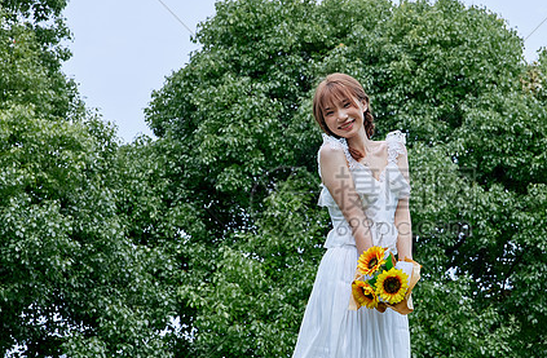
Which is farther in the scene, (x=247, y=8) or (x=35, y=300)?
(x=247, y=8)

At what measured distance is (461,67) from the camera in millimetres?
22999

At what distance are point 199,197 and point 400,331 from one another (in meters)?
16.3

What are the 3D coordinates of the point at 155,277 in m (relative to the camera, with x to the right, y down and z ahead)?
(-2.60, 2.19, 22.72)

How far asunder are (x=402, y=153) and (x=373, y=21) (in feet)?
56.7

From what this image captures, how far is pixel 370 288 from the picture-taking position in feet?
24.4

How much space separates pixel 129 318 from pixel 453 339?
6.21 meters

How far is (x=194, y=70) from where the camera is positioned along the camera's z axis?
24738mm

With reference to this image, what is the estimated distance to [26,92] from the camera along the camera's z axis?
68.0 feet

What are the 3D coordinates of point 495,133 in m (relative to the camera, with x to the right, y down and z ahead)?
(4.89, -1.00, 21.95)

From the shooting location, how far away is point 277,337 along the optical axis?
1833cm

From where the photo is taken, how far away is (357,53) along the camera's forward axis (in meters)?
23.8

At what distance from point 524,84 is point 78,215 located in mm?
10656

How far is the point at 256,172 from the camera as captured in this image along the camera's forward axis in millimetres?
22676

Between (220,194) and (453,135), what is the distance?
19.1 feet

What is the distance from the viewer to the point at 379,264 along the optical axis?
7.44 m

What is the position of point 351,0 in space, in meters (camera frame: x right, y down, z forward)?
(1.95, -4.46, 25.29)

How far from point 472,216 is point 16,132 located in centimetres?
925

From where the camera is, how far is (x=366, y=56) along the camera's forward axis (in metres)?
23.7

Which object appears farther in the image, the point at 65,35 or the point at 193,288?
the point at 65,35

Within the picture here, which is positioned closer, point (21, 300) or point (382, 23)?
point (21, 300)
